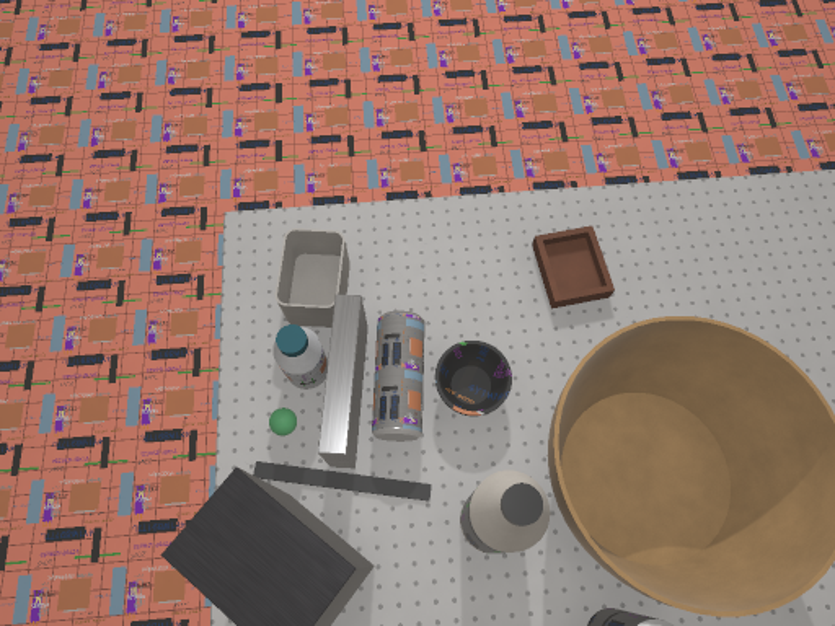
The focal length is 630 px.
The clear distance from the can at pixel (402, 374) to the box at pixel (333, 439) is 0.013 metres.
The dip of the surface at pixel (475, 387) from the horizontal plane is 0°.
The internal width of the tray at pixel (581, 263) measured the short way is 0.057 metres.
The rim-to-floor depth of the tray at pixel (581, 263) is 0.015 metres.
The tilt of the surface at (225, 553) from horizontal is 0°.
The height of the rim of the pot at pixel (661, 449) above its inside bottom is 0.141 metres.
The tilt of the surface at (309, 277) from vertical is 90°.
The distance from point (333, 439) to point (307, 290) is 0.220 metres.
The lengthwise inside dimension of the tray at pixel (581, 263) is 0.072 metres.
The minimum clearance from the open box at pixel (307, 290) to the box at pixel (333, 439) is 0.006 metres.
